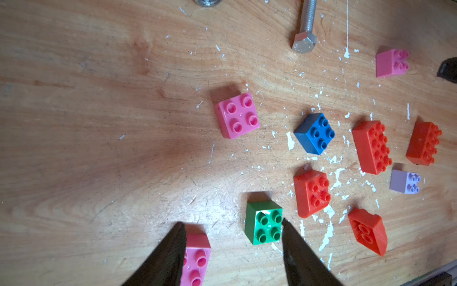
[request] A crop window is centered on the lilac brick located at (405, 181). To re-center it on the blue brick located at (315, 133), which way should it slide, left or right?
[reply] Left
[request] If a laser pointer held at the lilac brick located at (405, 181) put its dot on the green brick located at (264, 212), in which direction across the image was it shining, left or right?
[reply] Left
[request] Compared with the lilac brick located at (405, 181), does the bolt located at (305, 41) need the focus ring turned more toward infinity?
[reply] No
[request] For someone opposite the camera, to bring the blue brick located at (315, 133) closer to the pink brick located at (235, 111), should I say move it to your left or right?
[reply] Right
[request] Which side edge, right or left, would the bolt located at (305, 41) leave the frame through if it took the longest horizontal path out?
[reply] Left
